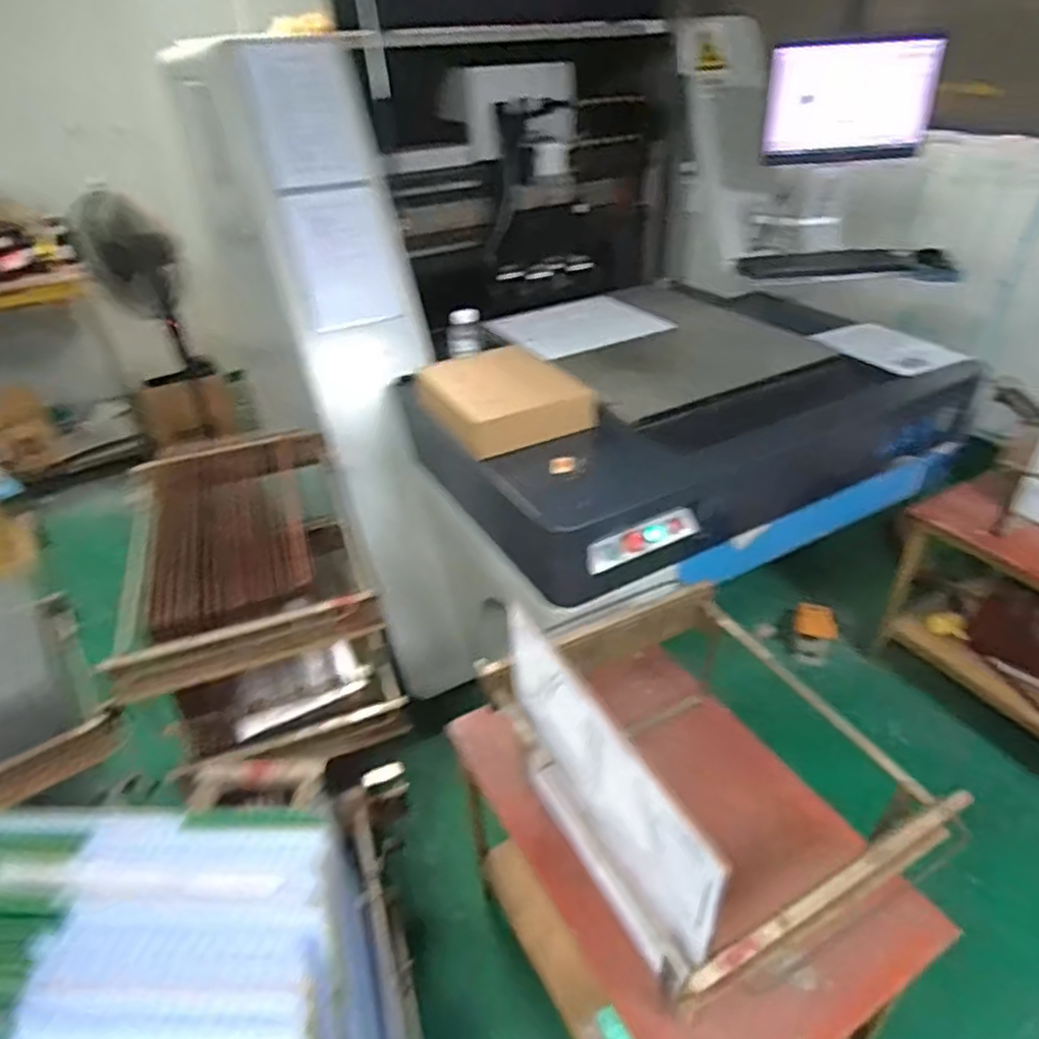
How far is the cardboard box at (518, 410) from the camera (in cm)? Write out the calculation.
Edges: (434, 419), (577, 379)
Actual span ≈ 31.3 cm
Apparent span = √((577 - 434)² + (419 - 379)²) = 148 px
Focal length ≈ 680 px
Depth = focal length · actual span / apparent span = 680 · 31.3 / 148 = 143.8 cm
